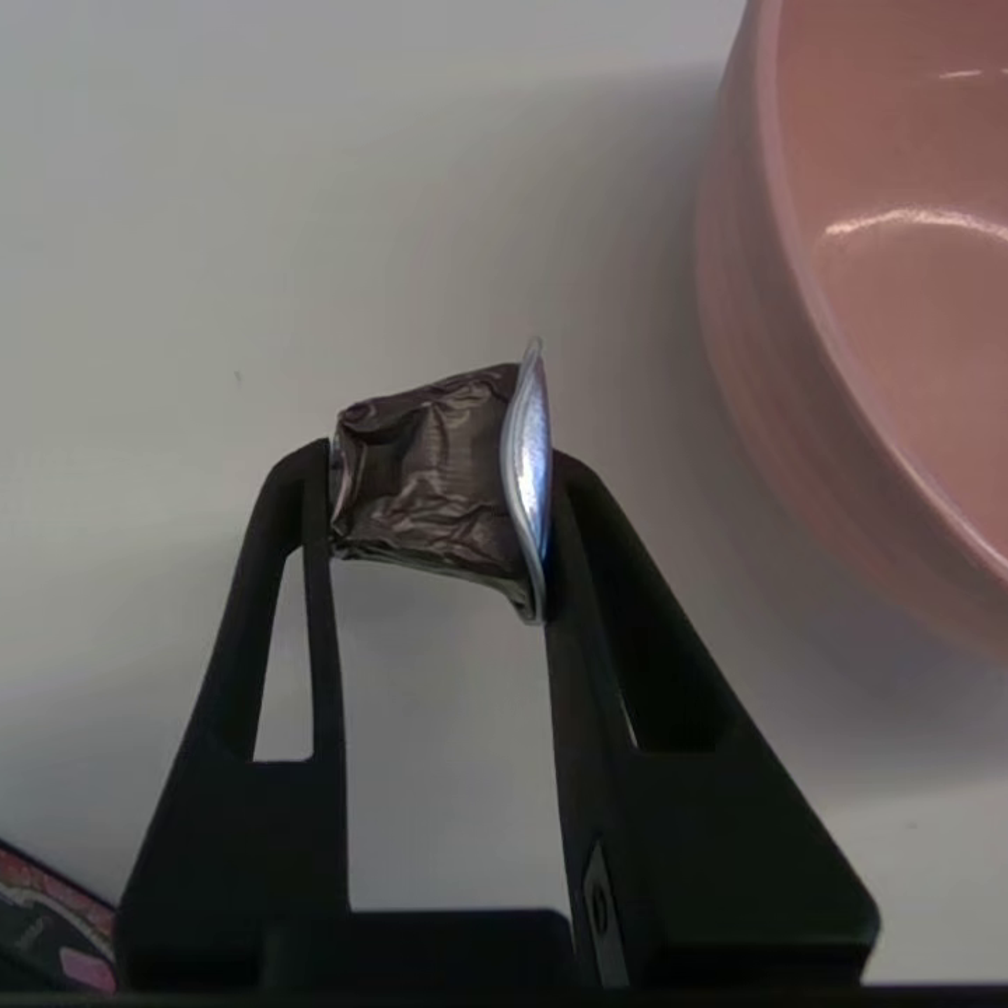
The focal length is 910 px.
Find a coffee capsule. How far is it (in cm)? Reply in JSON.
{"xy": [427, 485], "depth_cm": 10.6}
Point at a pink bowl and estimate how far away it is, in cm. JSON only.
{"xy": [1003, 322], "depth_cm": 18.2}
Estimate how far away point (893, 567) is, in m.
0.12
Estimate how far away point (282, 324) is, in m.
0.18
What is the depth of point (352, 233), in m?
0.19
